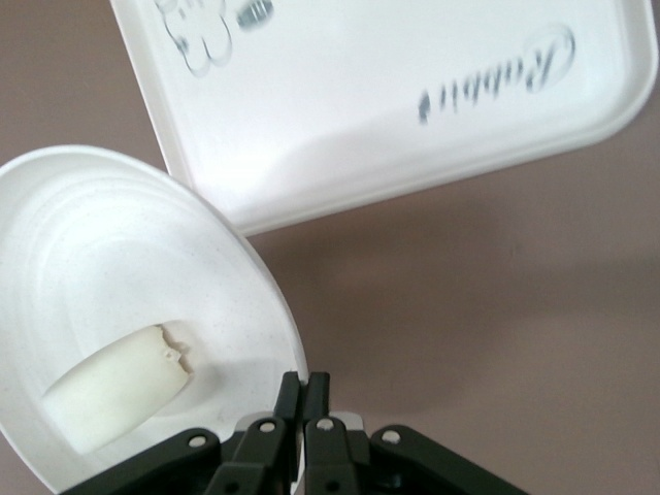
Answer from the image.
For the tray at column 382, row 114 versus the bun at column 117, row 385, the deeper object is the tray.
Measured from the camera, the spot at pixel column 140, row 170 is 14.6 centimeters away.
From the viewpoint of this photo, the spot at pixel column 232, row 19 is 27.0 centimeters away.
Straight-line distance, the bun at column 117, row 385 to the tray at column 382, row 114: 20.5 centimeters.
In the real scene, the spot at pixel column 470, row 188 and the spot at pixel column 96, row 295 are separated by 21.4 centimeters, point to point.
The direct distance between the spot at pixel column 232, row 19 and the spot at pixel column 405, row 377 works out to 28.0 centimeters.
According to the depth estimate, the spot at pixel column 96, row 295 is 18.8 centimeters from the camera.
